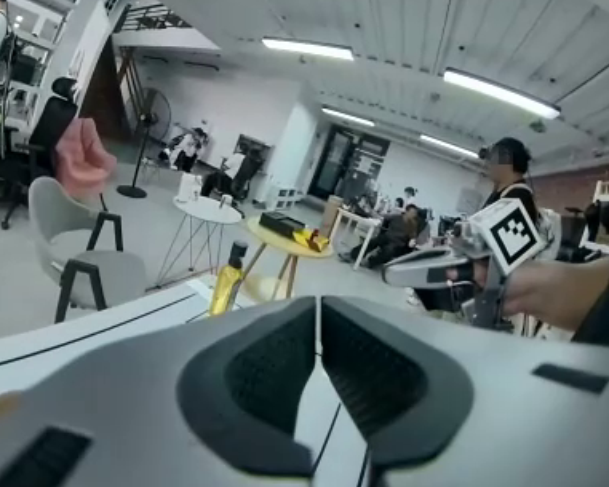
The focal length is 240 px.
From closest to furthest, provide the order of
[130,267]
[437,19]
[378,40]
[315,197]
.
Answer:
1. [130,267]
2. [437,19]
3. [378,40]
4. [315,197]

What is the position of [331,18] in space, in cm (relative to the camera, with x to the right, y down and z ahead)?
(28.6, -245.7, 190.2)

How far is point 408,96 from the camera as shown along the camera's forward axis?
3.245m

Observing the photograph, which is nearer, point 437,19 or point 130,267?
point 130,267

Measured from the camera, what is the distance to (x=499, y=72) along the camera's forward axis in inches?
65.97

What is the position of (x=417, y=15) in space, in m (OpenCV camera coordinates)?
(1.058, -2.031, 1.422)

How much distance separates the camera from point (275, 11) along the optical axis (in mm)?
2042

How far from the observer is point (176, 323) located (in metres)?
0.512

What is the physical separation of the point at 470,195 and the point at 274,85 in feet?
14.945

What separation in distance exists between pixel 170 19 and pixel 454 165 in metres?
7.374

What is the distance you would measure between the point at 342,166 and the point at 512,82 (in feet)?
10.971

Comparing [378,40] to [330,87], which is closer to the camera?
[378,40]

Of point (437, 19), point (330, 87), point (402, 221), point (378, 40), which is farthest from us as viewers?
point (330, 87)

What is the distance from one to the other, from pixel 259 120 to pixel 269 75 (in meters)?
0.938

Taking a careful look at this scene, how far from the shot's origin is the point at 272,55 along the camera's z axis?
3.214m

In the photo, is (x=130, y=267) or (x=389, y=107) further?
(x=389, y=107)

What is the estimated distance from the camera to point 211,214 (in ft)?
4.936

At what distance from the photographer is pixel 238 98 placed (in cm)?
410.6

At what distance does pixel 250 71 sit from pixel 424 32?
11.687 feet

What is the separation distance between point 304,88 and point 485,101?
318.7 centimetres

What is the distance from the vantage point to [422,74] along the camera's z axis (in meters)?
2.362

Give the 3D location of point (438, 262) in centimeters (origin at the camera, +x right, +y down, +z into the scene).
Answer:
(15.4, 2.8, 26.3)

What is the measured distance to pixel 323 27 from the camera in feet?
6.987
